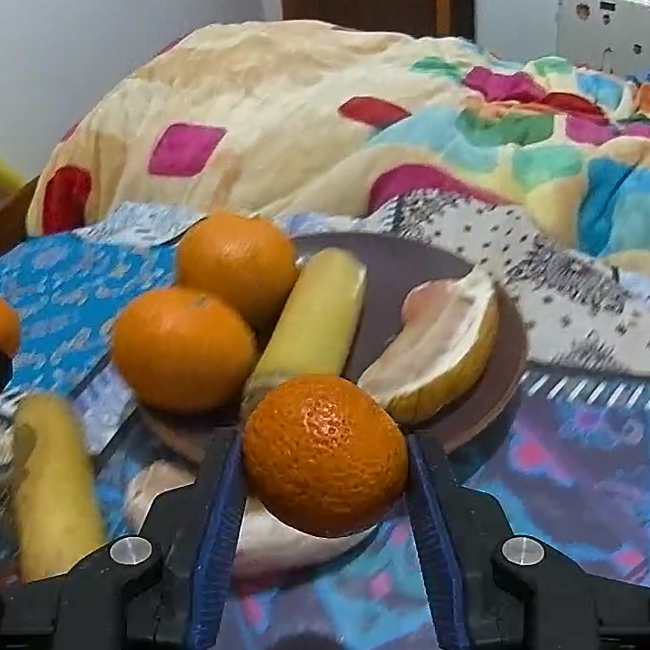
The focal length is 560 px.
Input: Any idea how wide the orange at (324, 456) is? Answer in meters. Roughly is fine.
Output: 0.03
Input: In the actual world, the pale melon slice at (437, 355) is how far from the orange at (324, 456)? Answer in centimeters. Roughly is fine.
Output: 14
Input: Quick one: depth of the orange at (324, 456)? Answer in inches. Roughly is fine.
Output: 4
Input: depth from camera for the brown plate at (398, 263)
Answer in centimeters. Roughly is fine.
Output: 33
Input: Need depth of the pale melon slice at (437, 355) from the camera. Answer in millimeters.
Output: 236
